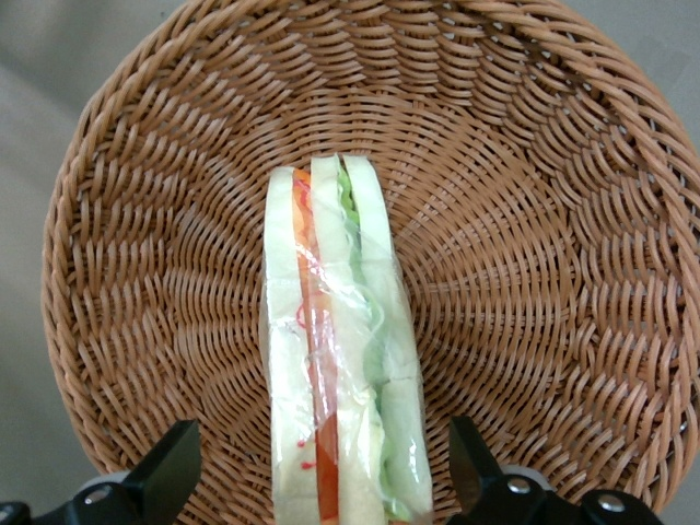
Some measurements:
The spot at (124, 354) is three centimetres above the table.
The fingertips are eight centimetres off the table.
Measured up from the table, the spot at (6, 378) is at zero centimetres.
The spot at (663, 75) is zero centimetres above the table.
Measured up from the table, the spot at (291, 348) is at ten centimetres.
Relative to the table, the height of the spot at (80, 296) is five centimetres.
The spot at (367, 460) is twelve centimetres above the table.
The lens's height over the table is twenty-three centimetres.
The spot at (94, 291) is four centimetres above the table.
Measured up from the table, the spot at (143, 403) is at three centimetres.
